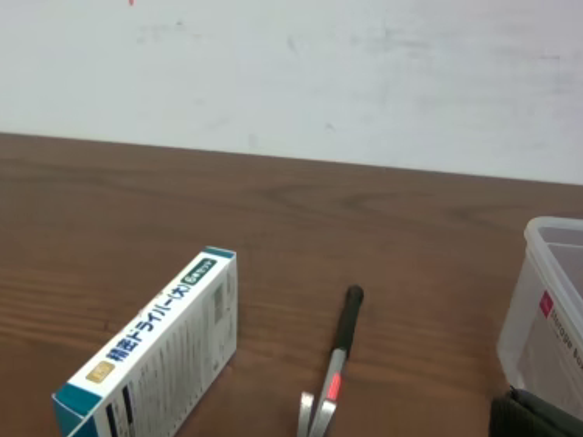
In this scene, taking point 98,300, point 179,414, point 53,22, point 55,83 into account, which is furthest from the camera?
point 55,83

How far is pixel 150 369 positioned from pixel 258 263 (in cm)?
20.6

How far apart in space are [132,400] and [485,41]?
1.625ft

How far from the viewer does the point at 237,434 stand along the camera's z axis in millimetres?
280

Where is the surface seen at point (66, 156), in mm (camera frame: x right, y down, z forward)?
(-267, -74, 576)

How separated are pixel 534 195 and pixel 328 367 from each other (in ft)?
1.267

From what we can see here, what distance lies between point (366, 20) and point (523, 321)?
1.145 feet

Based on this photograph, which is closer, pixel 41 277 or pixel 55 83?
pixel 41 277

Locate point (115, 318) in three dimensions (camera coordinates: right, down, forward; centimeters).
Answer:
(-12.7, 7.2, 35.1)

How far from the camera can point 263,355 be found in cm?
33.7

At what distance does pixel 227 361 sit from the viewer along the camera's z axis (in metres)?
0.327

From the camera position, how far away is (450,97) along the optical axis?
0.574 metres

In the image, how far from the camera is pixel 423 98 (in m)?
0.576

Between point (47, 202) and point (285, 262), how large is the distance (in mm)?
247

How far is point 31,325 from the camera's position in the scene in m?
0.334

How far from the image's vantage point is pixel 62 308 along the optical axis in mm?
352

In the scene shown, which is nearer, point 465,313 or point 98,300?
point 98,300

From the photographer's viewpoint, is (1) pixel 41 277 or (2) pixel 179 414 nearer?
(2) pixel 179 414

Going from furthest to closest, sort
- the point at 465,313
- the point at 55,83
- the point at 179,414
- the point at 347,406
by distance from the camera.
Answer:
the point at 55,83, the point at 465,313, the point at 347,406, the point at 179,414

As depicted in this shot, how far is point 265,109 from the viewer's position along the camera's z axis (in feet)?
1.931

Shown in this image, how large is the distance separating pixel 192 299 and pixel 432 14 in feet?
1.360

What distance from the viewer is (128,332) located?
0.233 meters

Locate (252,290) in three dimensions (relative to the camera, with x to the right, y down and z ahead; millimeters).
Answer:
(-31, 57, 397)
